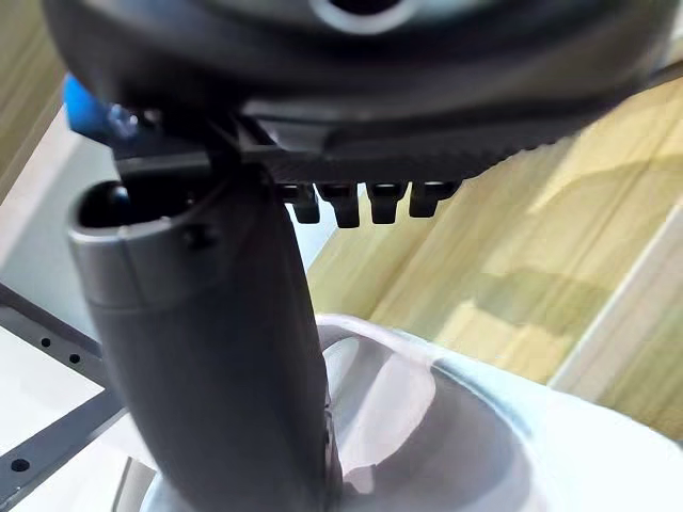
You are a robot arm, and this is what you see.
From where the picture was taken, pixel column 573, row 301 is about 4.0 inches away.
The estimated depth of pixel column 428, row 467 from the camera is 5.6 inches.
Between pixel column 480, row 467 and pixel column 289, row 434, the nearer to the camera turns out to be pixel column 289, row 434.
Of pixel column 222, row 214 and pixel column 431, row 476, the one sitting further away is pixel column 431, row 476.
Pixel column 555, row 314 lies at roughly 4.2 inches from the camera.
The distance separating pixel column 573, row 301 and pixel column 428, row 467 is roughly 3.7 inches.
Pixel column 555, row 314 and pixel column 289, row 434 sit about 3.6 inches from each other.
